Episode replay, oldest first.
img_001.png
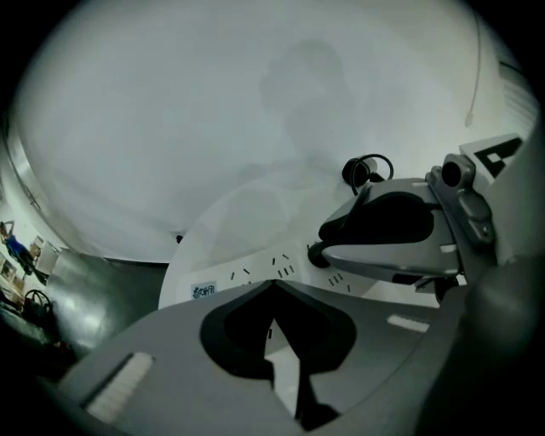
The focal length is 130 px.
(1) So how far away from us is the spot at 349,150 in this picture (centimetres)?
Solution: 35.7 centimeters
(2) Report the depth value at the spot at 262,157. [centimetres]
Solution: 36.1 centimeters
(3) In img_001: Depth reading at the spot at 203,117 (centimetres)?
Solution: 26.1 centimeters
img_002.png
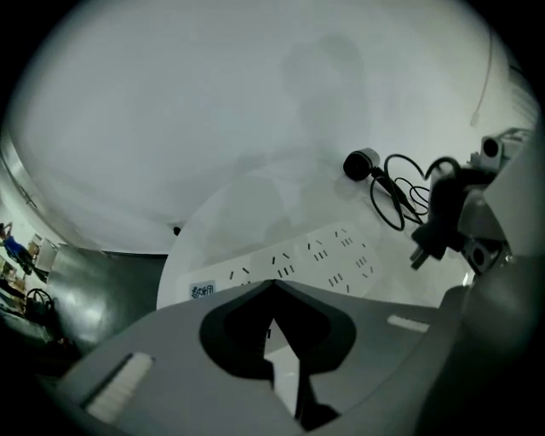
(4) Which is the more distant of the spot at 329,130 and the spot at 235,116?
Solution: The spot at 329,130
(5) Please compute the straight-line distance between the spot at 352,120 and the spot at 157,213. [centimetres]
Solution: 81.1 centimeters
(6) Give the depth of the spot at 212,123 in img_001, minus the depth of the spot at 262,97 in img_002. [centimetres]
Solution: 3.8 centimeters
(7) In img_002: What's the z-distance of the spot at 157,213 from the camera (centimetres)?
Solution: 46.5 centimeters
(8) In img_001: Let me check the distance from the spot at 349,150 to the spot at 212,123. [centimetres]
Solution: 42.1 centimeters
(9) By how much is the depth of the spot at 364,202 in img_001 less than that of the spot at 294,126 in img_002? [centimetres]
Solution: 21.1 centimeters
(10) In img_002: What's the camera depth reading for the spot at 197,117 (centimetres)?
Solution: 25.2 centimeters
